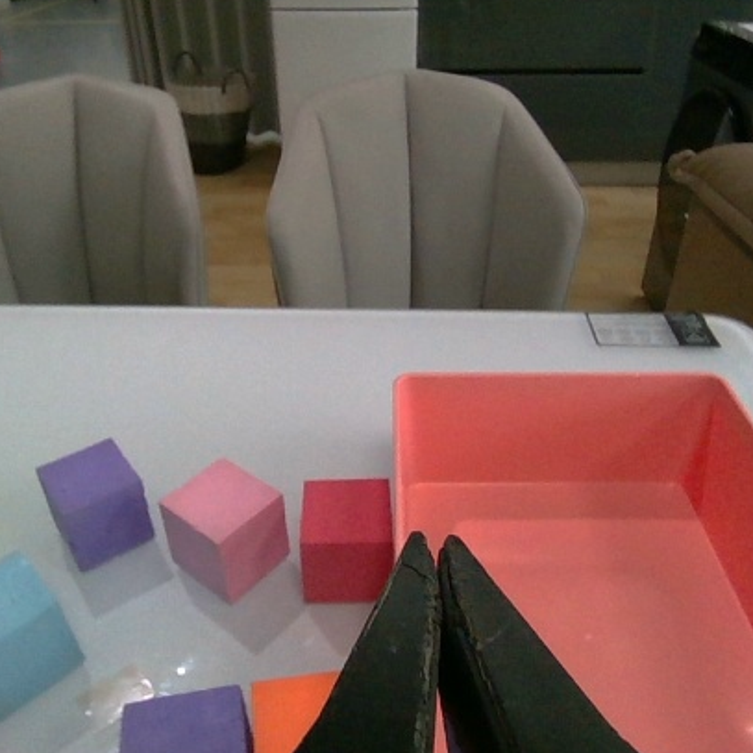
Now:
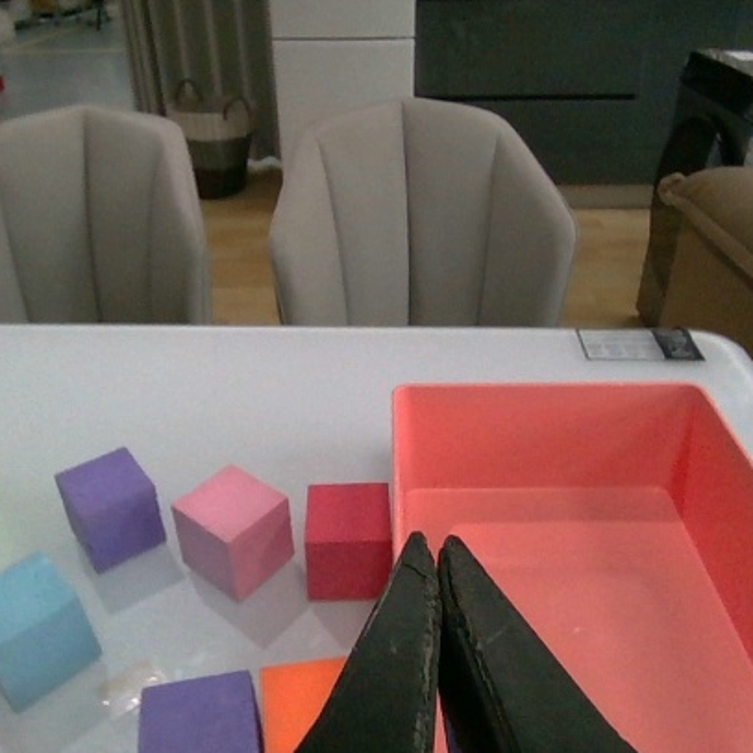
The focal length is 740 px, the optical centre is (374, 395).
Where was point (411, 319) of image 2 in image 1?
[413, 301]
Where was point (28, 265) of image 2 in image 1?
[18, 243]
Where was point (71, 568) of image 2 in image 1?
[54, 567]
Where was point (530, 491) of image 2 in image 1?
[537, 485]
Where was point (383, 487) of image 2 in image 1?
[383, 483]
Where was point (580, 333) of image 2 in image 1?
[589, 317]
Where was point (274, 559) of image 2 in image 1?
[268, 559]
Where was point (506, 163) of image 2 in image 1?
[512, 138]
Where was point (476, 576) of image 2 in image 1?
on the gripper
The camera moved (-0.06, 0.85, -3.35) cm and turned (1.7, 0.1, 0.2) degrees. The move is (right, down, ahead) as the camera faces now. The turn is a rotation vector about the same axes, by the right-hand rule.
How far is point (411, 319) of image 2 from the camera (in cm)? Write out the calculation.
Same point in image 1: (413, 301)
Lens distortion: small
Without the rotation = (413, 301) rotated by (-1.7, -0.1, -0.2) degrees = (411, 323)
Shift in y = 323 − 319 = 4 px, too small to triangulate
Estimated depth ≈ 114.1 cm
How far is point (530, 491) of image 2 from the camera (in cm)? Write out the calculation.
Same point in image 1: (537, 485)
Lens distortion: small
Without the rotation = (537, 485) rotated by (-1.7, -0.1, -0.2) degrees = (537, 507)
Shift in y = 507 − 491 = 16 px
Pixels from centre = 507 − 395 = 112 px
Depth = (focal length × move down − pixels from centre × move ahead) ÷ shift = (740 × 0.85 − 112 × (-3.35)) ÷ 16 = (629 − (-375.2)) ÷ 16 = 1004.2 ÷ 16 = 62.8 cm
